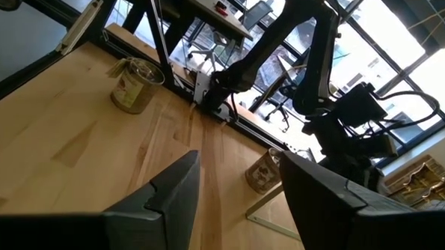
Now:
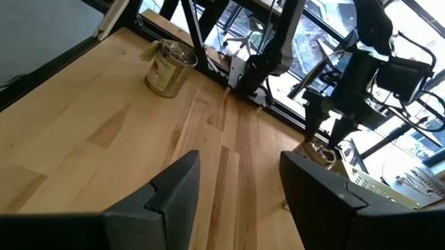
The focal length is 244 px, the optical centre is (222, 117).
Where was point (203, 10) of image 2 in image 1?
[168, 25]
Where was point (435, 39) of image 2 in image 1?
[377, 58]
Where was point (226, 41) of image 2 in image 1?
[191, 53]
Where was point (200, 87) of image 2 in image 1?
[166, 103]
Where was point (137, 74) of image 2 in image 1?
[103, 90]
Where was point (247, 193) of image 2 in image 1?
[212, 206]
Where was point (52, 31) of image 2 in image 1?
[11, 45]
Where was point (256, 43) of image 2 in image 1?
[222, 57]
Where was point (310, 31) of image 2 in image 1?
hidden
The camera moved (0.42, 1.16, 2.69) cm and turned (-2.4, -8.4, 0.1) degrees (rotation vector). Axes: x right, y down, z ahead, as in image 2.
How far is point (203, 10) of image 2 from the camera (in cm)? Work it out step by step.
Match in image 1: (168, 25)
Lens distortion: small
With the camera's turn undone = (168, 25) rotated by (2.4, 8.4, -0.1) degrees = (204, 15)
Disparity in y = 15 - 10 = 5 px, too small to triangulate
Estimated depth ~ 104.9 cm
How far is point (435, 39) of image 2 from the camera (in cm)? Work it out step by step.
Match in image 1: (377, 58)
Lens distortion: small
With the camera's turn undone = (377, 58) rotated by (2.4, 8.4, -0.1) degrees = (435, 39)
Disparity in x = 435 - 435 = 0 px, too small to triangulate
Estimated depth ~ 324.0 cm
